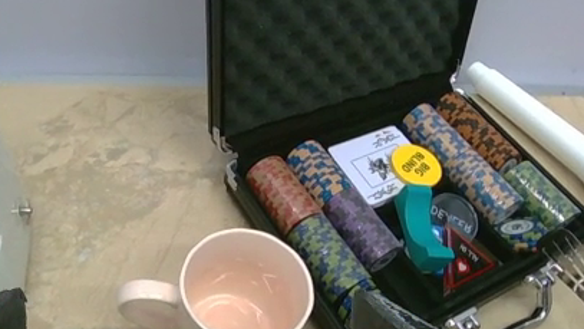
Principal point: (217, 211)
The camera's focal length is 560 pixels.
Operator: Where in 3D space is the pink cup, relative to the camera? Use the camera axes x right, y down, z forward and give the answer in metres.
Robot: (0.019, 0.064, 0.434)
